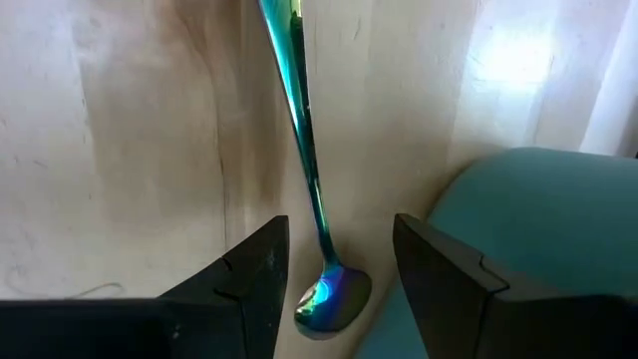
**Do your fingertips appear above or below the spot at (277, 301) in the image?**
above

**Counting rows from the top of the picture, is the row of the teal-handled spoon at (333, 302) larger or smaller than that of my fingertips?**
larger

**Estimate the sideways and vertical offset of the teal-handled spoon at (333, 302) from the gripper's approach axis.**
0.003 m left; 0.040 m down

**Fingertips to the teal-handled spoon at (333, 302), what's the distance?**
0.042 m

